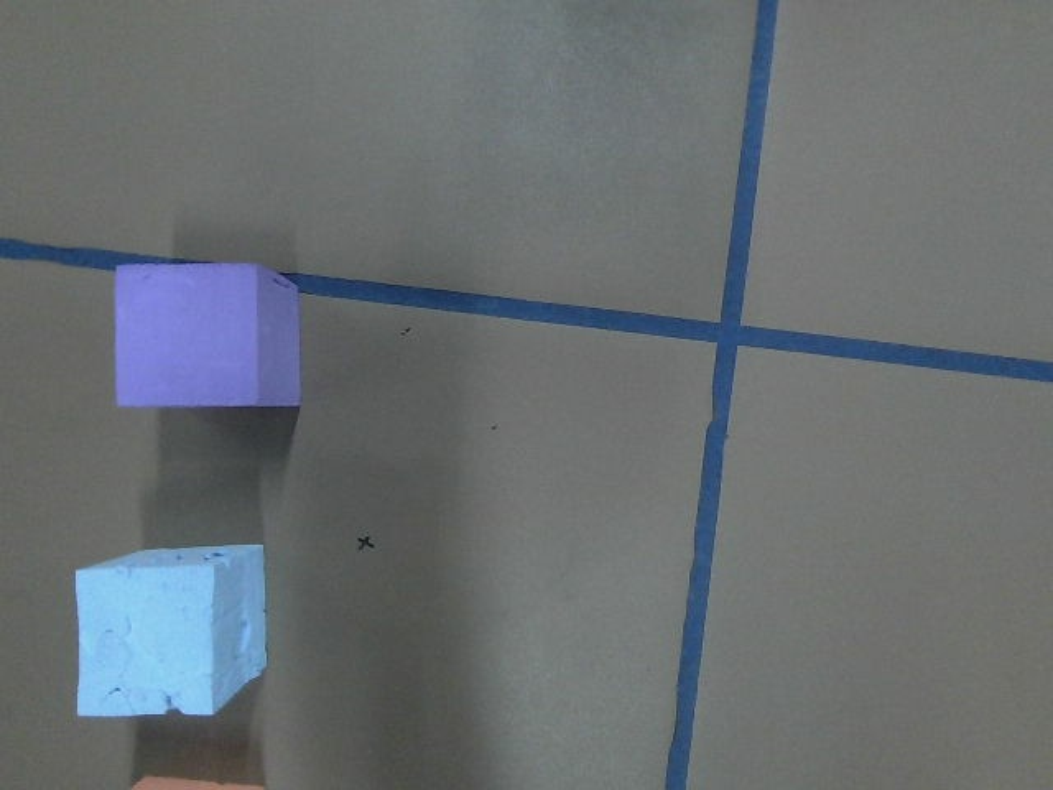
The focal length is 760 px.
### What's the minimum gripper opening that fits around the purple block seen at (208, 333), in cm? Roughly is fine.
About 8 centimeters

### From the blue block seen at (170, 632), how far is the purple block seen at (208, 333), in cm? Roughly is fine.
About 12 centimeters

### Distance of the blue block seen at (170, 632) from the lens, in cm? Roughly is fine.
About 31 centimeters

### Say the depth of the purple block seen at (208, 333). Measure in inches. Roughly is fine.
About 12 inches

